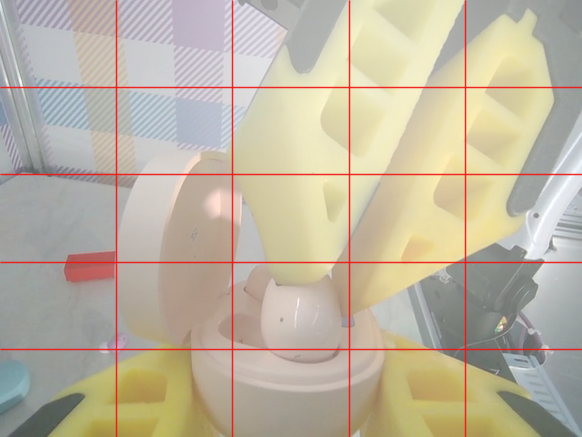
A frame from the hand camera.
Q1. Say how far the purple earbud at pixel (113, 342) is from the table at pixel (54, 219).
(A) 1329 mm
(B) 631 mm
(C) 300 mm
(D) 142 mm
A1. (C) 300 mm

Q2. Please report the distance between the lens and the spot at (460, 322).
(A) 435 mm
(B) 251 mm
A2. (A) 435 mm

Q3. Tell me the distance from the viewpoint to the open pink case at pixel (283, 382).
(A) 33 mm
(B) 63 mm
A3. (B) 63 mm

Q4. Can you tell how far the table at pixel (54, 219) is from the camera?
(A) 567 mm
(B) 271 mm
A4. (A) 567 mm

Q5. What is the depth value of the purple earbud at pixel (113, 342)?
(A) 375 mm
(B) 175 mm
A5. (A) 375 mm

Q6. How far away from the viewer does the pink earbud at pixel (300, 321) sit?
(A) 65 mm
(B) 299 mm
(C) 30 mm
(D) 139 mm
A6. (A) 65 mm

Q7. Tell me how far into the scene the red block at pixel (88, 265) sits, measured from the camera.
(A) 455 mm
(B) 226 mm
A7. (A) 455 mm

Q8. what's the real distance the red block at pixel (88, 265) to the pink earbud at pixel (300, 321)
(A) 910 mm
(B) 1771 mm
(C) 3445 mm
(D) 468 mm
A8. (D) 468 mm

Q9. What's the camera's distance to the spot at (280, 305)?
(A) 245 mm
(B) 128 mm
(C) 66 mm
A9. (C) 66 mm

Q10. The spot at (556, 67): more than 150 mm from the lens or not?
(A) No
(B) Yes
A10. (A) No

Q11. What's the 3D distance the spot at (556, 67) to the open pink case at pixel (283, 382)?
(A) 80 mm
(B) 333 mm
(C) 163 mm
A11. (A) 80 mm

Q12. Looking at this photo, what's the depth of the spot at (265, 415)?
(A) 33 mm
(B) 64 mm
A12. (B) 64 mm

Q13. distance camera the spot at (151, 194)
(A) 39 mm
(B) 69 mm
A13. (B) 69 mm

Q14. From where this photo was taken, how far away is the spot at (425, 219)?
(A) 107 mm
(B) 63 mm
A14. (B) 63 mm

